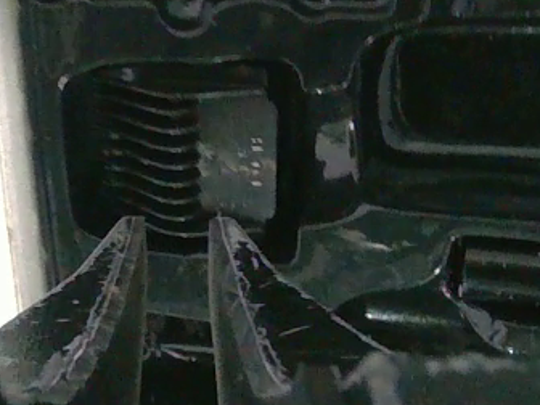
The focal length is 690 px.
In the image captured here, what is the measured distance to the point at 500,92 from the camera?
7.29 inches

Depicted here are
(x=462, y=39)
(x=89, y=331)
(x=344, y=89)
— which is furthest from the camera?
(x=462, y=39)

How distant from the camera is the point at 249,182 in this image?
17.4 centimetres

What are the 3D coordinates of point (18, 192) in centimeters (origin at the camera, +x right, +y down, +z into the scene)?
(-6.7, -0.3, 17.8)

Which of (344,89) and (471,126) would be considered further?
(471,126)

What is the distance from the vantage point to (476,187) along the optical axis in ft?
0.61

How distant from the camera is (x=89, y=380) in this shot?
0.06m

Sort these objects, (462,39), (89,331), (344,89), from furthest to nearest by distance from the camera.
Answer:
1. (462,39)
2. (344,89)
3. (89,331)

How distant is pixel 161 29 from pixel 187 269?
6.3cm

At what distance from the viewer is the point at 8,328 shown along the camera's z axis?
0.08m

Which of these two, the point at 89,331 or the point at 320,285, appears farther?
the point at 320,285

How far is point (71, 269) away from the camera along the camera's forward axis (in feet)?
0.62

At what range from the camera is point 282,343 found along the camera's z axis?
0.08 meters

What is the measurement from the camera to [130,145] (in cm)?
17.5

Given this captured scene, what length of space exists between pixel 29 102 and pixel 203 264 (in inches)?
2.44

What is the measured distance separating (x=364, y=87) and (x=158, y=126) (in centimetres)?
5.1

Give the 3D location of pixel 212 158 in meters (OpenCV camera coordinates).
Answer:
(-0.015, -0.011, 0.173)

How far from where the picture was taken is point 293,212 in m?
0.17

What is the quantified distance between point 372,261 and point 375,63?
0.05 meters

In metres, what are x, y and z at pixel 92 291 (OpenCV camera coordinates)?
(-0.025, 0.013, 0.097)

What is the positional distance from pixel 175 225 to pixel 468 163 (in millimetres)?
79

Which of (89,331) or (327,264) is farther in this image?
(327,264)

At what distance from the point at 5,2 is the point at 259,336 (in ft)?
0.39
